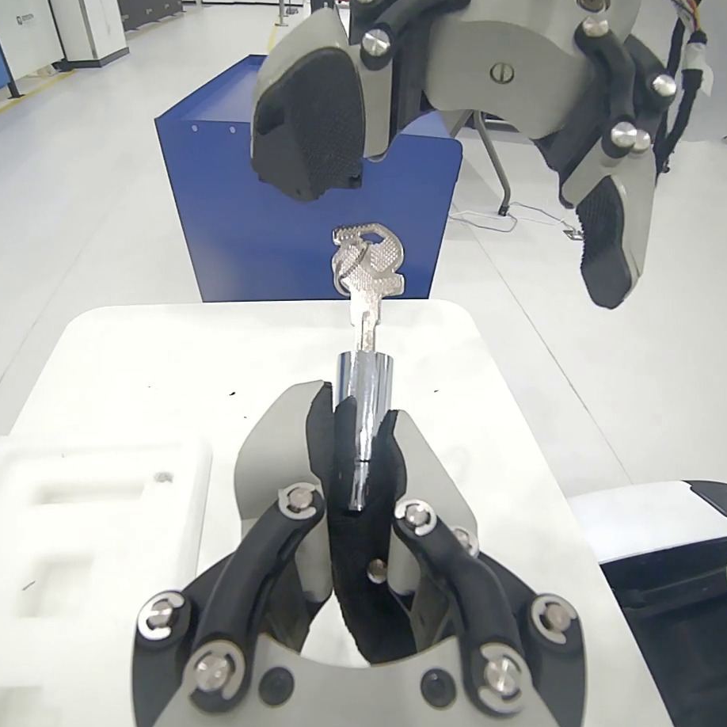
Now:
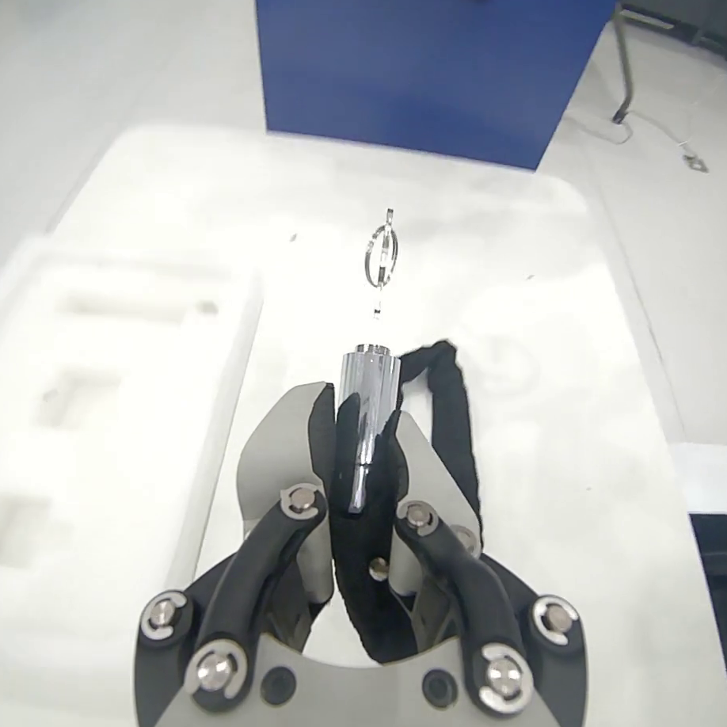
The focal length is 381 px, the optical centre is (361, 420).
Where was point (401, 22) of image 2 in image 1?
[295, 209]
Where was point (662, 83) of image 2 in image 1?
[533, 175]
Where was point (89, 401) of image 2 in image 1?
[65, 585]
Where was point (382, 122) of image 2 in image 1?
[295, 278]
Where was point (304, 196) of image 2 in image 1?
[237, 354]
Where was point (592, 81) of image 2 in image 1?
[474, 183]
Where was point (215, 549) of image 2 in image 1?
hidden
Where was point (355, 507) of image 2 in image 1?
moved
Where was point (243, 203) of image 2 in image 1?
[185, 370]
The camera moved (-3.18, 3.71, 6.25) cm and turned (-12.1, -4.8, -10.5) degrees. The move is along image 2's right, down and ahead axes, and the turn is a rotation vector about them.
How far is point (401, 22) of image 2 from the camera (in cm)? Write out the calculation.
Same point in image 1: (295, 209)
Lens distortion: too large to triangulate
Depth by eye ≈ 41.2 cm
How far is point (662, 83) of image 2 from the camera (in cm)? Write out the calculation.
Same point in image 1: (533, 175)
Lens distortion: too large to triangulate
Depth by eye ≈ 220.1 cm
